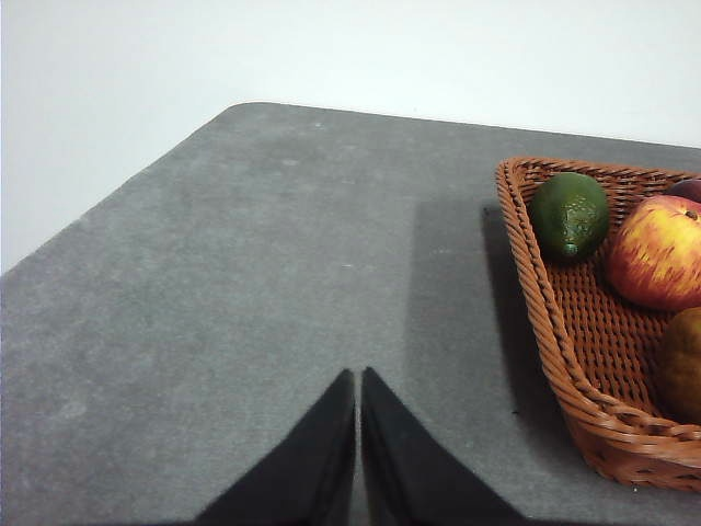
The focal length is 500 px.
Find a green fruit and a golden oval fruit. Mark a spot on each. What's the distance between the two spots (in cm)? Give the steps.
Green fruit: at (570, 214), depth ≈ 35.5 cm
Golden oval fruit: at (682, 364), depth ≈ 24.8 cm
Difference across the image ≈ 8.6 cm
Depth difference = 35.5 − 24.8 = 10.7 cm
Distance = √(difference across the image² + depth difference²) = √(8.6² + 10.7²) = 13.7 cm
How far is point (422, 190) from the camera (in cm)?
49.7
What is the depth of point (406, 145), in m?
0.611
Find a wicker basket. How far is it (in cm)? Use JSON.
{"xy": [553, 318], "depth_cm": 23.9}
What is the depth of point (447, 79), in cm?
66.6
